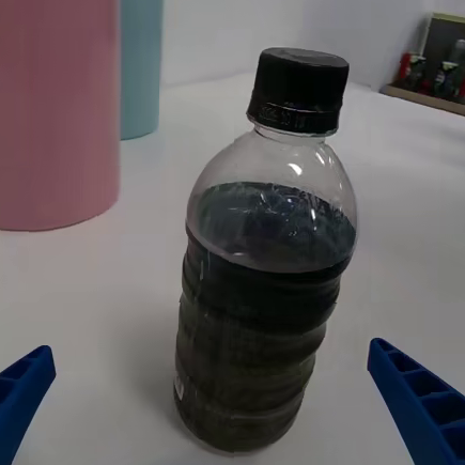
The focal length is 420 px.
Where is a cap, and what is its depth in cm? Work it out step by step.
Position in the image: (289, 90)
Endpoints: (255, 82), (341, 99)
Size in pixels = √((341 - 255)² + (99 - 82)²) = 88 px
Real size ≈ 2.9 cm
Depth = focal length · real size / size in pixels = 420 · 2.9 / 88 = 13.8 cm
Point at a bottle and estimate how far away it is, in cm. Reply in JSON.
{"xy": [270, 235], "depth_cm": 14.3}
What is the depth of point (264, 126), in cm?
14.2
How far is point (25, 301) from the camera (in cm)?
29.0
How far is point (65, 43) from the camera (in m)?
0.293
